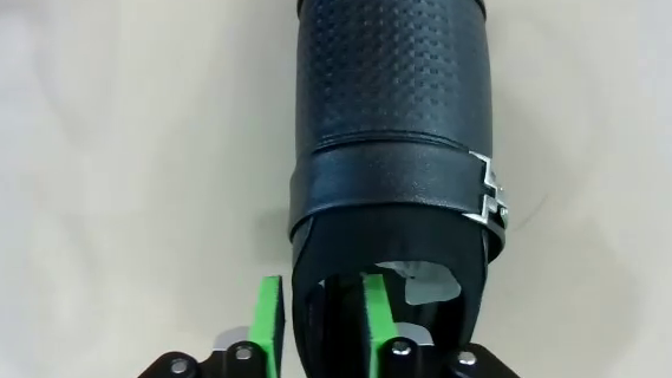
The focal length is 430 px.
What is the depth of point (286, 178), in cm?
22.8
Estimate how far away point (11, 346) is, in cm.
30.0
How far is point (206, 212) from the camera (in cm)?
23.9
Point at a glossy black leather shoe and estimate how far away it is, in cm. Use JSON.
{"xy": [396, 193], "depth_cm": 13.4}
